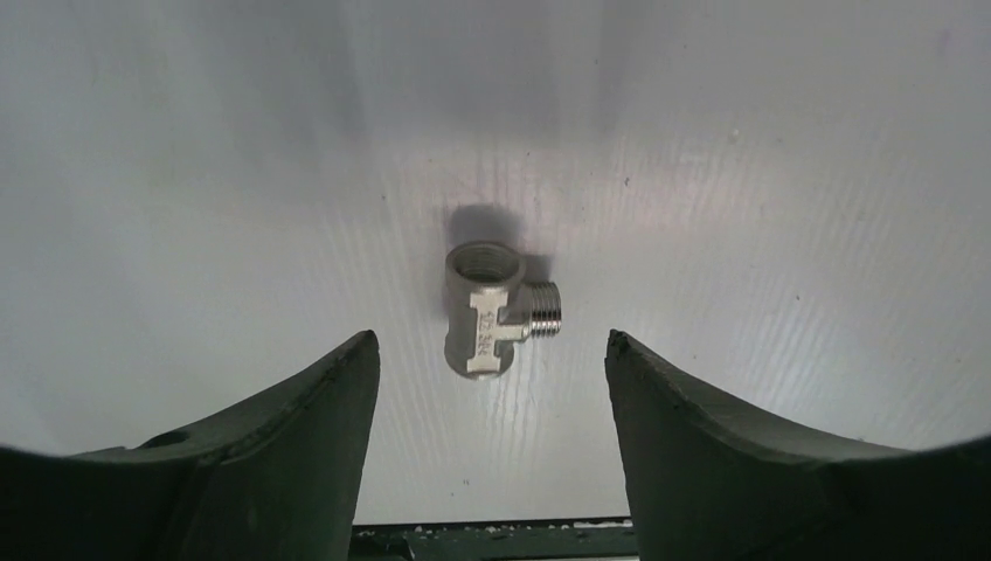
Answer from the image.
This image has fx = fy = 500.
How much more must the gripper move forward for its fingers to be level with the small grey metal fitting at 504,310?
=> 16 millimetres more.
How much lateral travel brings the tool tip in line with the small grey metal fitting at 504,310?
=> For the small grey metal fitting at 504,310: 4 millimetres right.
